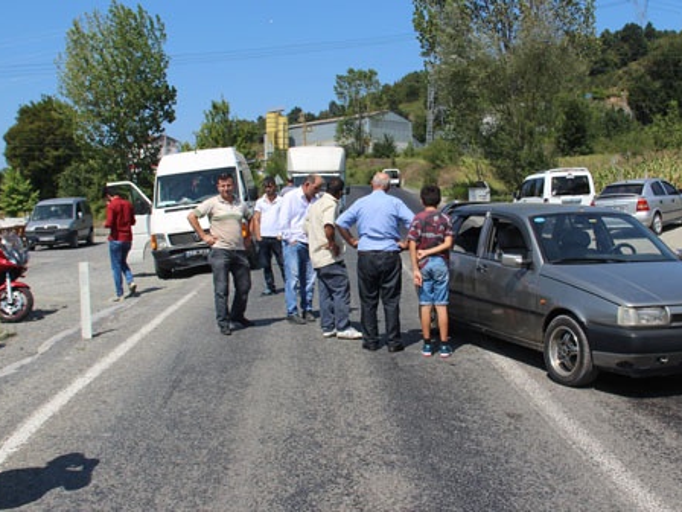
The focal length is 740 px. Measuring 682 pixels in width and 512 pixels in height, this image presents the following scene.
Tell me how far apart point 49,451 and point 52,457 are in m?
0.13

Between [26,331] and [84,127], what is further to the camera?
[84,127]

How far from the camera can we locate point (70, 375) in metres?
7.16

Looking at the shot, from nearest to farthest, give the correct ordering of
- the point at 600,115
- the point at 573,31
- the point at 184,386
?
the point at 184,386 < the point at 573,31 < the point at 600,115

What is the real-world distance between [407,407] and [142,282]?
1094cm

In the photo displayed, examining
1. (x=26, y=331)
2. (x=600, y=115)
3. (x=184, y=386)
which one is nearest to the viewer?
(x=184, y=386)

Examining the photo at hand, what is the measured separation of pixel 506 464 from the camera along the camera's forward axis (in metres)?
4.51

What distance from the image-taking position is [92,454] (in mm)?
4891

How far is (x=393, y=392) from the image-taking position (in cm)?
620

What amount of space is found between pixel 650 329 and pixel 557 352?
3.17ft

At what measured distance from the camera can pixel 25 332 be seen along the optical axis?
991 cm

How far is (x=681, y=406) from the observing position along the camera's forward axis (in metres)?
5.65

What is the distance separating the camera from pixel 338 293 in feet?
27.6

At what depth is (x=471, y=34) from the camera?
33.5 metres

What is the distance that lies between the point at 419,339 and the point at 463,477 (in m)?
4.11

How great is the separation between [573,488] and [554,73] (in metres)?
30.3

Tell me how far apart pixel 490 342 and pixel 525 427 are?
297 centimetres

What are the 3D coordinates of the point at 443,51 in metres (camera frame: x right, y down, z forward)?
(4.76, -9.48, 34.25)

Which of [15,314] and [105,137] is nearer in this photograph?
[15,314]

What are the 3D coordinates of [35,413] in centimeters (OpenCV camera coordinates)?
(-238, 123, 590)

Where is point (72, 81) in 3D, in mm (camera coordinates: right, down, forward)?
(-12167, -7904, 34190)

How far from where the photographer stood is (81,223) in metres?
29.6

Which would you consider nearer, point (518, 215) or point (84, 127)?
point (518, 215)
